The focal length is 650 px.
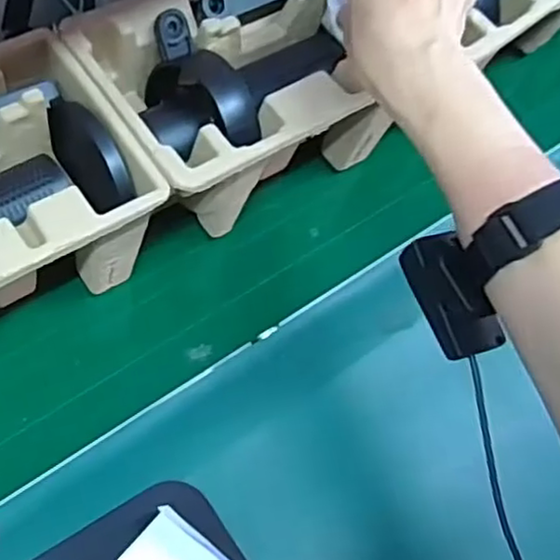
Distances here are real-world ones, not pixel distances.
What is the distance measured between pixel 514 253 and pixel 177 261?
0.789ft

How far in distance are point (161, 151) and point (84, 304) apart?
13.8cm

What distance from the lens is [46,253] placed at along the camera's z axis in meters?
0.339

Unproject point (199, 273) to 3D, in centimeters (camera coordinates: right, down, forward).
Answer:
(-6.6, -0.4, 50.4)

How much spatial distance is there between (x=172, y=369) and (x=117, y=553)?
13.9cm

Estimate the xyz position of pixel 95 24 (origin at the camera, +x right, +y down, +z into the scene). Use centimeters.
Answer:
(-12.0, -15.9, 41.9)

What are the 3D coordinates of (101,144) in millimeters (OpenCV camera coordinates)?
(-110, -80, 390)

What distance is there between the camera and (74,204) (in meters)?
0.356

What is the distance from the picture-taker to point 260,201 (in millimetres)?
537

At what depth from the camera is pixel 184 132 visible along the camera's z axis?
43.1 centimetres

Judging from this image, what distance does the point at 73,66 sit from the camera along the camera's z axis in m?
0.404

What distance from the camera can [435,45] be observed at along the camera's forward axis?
0.386 m

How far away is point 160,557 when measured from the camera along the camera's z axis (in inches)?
14.24

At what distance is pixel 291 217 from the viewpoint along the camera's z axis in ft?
1.747

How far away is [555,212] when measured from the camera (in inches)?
13.51
